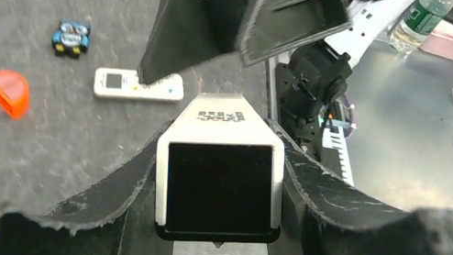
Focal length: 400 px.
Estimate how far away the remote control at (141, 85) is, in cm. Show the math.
Physical size ≈ 13.0 cm
Edge pixels: (95, 82), (182, 88)
Size in the image = √((182 - 95)² + (88 - 82)²) = 87 px
Distance = focal length × physical size / size in the image = 400 × 13.0 / 87 = 59.8 cm
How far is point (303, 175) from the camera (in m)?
0.091
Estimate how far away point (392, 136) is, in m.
0.697
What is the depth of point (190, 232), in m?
0.088
